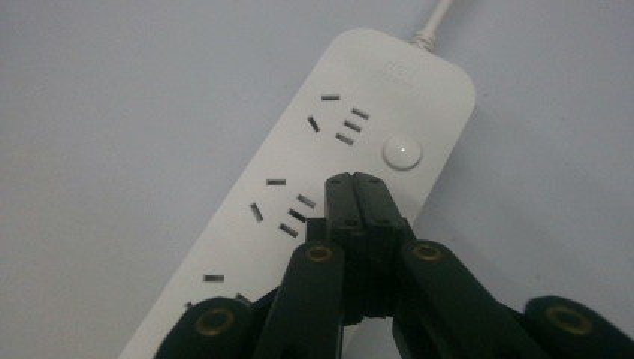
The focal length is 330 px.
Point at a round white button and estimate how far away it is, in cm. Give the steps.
Position in the image: (401, 148)
Endpoints: (383, 152), (420, 152)
Size in pixels = 420 - 383 = 37 px
Actual size: about 1.4 cm
Depth = focal length * actual size / size in pixels = 330 * 1.4 / 37 = 12.5 cm
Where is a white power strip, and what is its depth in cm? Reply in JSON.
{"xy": [373, 120], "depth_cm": 13.1}
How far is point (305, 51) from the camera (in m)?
0.179
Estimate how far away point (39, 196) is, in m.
0.165
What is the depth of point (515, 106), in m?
0.161
